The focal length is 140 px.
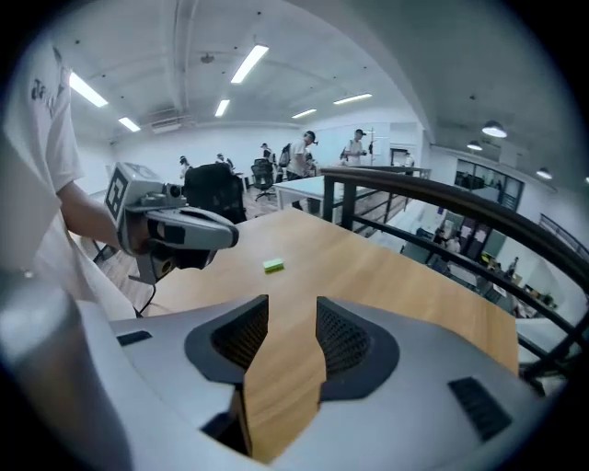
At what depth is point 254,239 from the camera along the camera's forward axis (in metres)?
0.60

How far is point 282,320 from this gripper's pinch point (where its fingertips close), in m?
0.23

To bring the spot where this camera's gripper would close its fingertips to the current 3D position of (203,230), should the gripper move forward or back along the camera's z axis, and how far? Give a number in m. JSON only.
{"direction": "forward", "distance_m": 0.024}

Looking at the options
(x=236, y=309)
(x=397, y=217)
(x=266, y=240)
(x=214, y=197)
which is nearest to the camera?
(x=236, y=309)

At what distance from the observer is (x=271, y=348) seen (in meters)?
0.23

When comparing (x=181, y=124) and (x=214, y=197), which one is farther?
(x=181, y=124)

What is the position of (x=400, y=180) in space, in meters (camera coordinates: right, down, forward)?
(0.415, -0.191, 0.430)

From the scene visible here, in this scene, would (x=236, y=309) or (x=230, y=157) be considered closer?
(x=236, y=309)

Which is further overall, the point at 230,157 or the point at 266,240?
the point at 230,157

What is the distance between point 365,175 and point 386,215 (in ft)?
4.93

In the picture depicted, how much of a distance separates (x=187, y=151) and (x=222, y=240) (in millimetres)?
6043

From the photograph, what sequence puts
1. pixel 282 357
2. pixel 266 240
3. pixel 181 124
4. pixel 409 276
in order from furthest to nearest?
pixel 181 124 > pixel 266 240 > pixel 409 276 > pixel 282 357

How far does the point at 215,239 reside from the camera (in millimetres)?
137

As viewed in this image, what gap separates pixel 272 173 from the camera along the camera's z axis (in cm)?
372.7

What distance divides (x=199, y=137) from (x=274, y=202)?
3.93 metres

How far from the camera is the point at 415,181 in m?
0.39

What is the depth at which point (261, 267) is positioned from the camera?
446 millimetres

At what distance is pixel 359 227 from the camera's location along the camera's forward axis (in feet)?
4.40

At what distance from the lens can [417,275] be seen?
341mm

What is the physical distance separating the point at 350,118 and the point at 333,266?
5803 mm

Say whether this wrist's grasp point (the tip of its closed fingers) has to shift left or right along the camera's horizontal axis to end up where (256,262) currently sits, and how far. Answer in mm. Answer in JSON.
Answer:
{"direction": "left", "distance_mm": 114}

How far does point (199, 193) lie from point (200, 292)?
857 millimetres

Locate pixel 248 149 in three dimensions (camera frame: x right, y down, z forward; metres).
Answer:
(-1.713, -3.314, 5.050)

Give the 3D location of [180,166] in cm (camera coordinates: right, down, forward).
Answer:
(-401.1, -236.8, 400.0)

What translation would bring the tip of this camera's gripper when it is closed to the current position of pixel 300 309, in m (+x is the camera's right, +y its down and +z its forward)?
(0.029, 0.135, 0.200)

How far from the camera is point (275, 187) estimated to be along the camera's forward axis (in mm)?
1798

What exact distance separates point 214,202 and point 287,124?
629.3 centimetres
